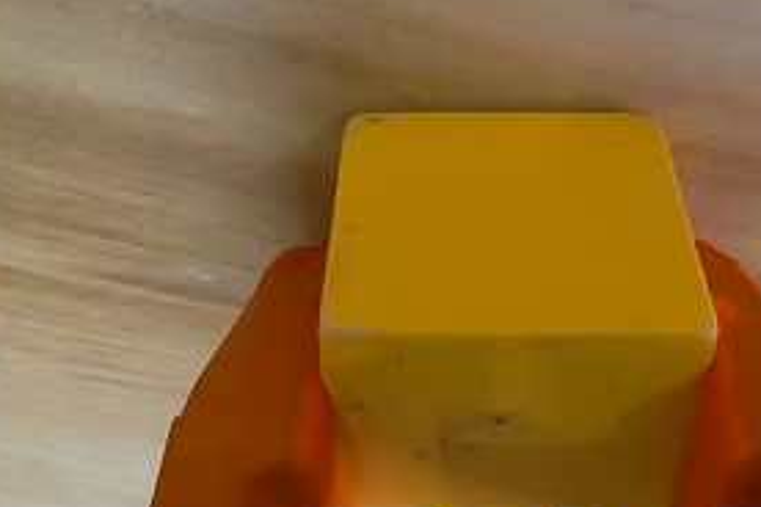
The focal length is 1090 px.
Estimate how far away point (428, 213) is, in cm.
12.1
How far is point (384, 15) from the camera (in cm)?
12.7
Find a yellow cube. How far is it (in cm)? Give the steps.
Location: (516, 334)
Edge pixels: (321, 327), (715, 327)
Apparent span = 715 - 321 = 394 px
True span ≈ 4.1 cm
Depth = focal length · true span / apparent span = 1090 · 4.1 / 394 = 11.3 cm
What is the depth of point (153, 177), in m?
0.141
